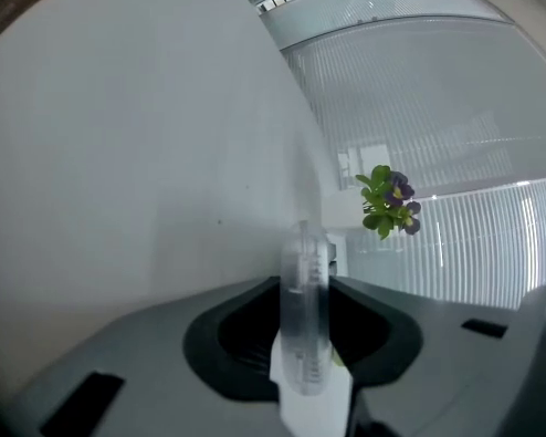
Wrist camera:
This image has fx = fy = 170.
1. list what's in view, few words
flowering plant, gripper, white surface, ribbed translucent panels
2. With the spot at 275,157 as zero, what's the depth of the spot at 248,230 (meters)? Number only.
-0.039
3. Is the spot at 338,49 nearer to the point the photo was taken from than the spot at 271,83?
Nope
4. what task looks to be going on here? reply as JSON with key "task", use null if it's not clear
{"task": null}
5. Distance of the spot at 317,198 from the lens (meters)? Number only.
0.286
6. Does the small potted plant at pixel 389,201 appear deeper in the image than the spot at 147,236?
Yep
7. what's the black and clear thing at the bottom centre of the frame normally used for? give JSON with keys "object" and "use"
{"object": "gripper", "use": "grasping and holding objects"}
